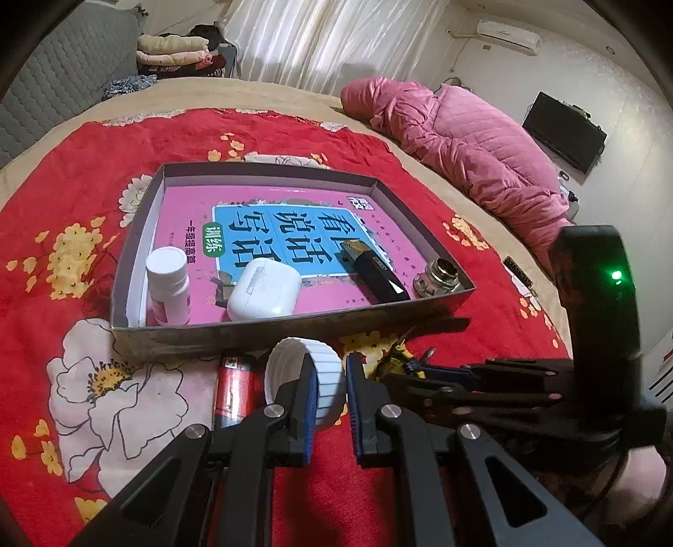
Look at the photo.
The surface at (504, 420) and the red battery @ (238, 389) are 13.9cm apart.
The depth of the white cap @ (331, 372) is 11.0cm.
distance from the white cap @ (331, 372) to the surface at (136, 346) is roughly 11.2cm
The depth of the red battery @ (238, 389) is 13.7cm.
The surface at (158, 278) is at a depth of 11.4cm.
